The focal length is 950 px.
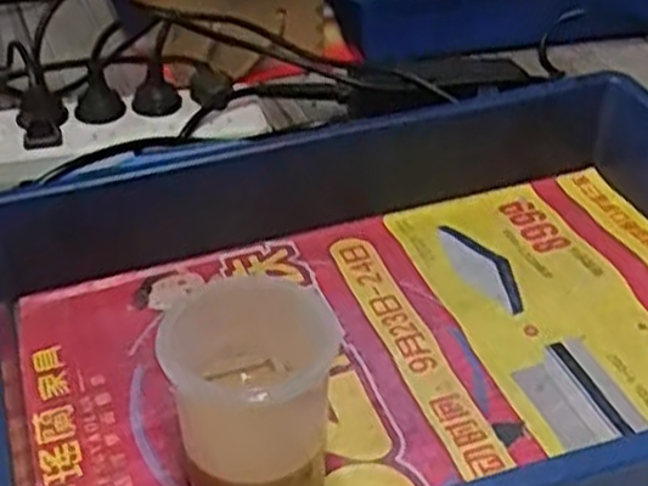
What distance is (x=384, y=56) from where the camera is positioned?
0.739m

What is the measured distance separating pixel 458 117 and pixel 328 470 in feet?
0.777

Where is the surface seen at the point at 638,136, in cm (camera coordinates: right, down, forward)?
(19.4, -6.6, 59.3)

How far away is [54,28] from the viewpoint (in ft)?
2.061

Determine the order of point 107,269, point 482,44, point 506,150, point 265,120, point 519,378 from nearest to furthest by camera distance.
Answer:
1. point 519,378
2. point 107,269
3. point 506,150
4. point 265,120
5. point 482,44

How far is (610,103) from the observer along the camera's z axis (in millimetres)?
607

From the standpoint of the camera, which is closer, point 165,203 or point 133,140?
point 165,203

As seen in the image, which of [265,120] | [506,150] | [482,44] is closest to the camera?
[506,150]

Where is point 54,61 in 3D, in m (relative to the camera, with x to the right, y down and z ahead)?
(-0.191, -0.129, 0.666)

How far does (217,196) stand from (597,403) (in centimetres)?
23.8

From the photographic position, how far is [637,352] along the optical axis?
512 mm

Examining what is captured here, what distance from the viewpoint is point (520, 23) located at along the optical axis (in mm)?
752

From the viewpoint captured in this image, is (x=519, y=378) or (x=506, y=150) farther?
(x=506, y=150)

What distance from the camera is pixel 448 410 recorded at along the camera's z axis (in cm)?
48.4

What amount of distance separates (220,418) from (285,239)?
0.193 m

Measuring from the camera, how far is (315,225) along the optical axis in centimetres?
58.7

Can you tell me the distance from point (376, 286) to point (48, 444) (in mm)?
204

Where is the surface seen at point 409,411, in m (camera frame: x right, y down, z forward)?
(0.043, 0.086, 0.484)

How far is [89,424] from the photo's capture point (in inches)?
18.91

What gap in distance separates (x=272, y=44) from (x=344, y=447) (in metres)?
0.379

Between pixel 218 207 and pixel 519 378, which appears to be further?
pixel 218 207

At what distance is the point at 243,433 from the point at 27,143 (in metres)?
0.296

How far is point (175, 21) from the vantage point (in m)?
0.663
